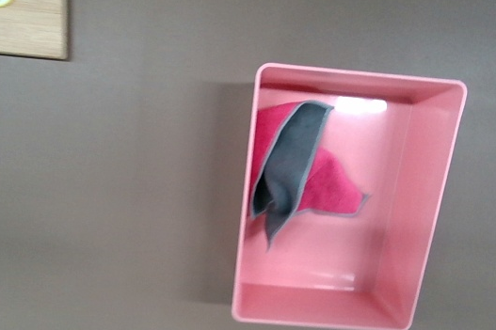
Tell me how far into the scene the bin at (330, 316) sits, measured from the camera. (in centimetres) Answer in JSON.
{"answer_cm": 50.1}
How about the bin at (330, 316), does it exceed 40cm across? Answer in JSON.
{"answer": false}
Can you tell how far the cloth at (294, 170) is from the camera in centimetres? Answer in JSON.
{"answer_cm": 48.6}
